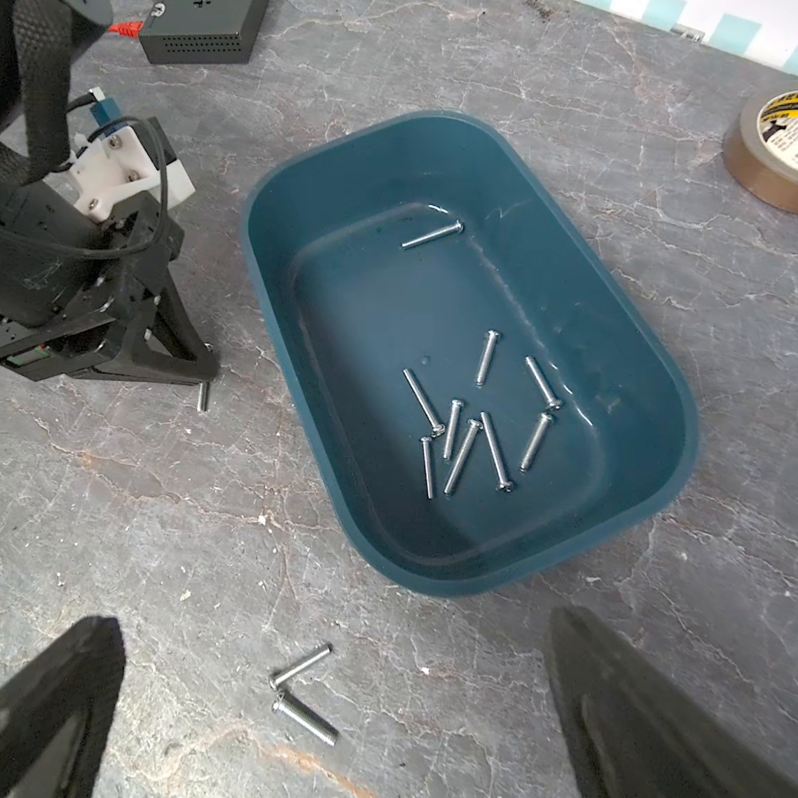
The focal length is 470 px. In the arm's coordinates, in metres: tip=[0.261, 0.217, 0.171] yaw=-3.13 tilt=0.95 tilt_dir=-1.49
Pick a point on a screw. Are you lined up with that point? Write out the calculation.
Screw: pixel (546, 418)
Going straight down, the gripper lands at: (365, 648)
Error right in the image ≈ 0.107 m
Error up in the image ≈ 0.111 m
Image right, in the arm's axes = (cos(yaw), sin(yaw)) = (cos(-3.13), sin(-3.13)) = (-1.000, -0.012)
Image up, in the arm's axes = (-sin(yaw), cos(yaw)) = (0.012, -1.000)
Move = error right × image right + error up × image up = 0.107 × (-1.000, -0.012) + 0.111 × (0.012, -1.000) = (-0.106, -0.112) m
New position = tip + move = (0.261, 0.217) + (-0.106, -0.112) = (0.155, 0.105) m
Length of the move = √((-0.106)² + (-0.112)²) = 0.154 m
Lined up (within 0.02 m)? 0.154 ≥ 0.02, so no
